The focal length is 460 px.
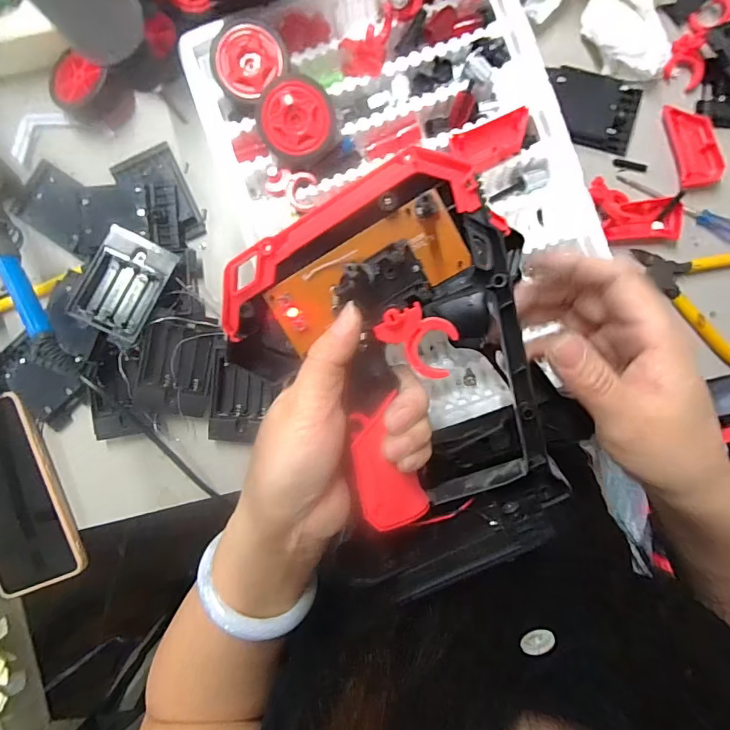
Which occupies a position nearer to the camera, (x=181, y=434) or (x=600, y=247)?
(x=600, y=247)

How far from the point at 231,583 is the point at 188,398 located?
17.4cm

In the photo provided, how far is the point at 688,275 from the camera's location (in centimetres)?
37.5

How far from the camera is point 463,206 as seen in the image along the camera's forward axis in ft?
0.698

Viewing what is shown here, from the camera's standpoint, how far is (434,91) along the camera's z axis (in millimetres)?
353

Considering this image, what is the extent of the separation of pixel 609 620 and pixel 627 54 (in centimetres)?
40.9

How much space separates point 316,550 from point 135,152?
1.186 feet

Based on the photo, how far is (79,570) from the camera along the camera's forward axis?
0.382 m

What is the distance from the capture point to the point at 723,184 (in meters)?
0.375

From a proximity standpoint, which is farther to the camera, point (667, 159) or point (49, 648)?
point (49, 648)

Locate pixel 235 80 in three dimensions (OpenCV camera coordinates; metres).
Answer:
(-0.096, -0.211, 0.341)

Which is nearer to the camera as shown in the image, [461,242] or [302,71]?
[461,242]

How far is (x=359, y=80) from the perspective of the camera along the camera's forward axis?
0.354 metres

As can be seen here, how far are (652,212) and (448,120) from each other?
7.16 inches

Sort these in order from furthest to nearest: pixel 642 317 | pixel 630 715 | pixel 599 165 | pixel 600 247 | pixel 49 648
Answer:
1. pixel 49 648
2. pixel 599 165
3. pixel 600 247
4. pixel 630 715
5. pixel 642 317

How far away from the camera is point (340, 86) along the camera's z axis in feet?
1.173

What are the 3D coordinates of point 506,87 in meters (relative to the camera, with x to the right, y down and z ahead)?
(0.109, -0.212, 0.352)

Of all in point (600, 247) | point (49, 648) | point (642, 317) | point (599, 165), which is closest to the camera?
point (642, 317)

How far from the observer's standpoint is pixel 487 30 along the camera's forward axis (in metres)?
0.353

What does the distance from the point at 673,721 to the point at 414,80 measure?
45.0 cm

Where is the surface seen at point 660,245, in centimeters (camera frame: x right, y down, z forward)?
(24.3, -9.8, 37.8)

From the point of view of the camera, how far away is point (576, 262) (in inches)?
8.75

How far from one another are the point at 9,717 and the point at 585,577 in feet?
1.588
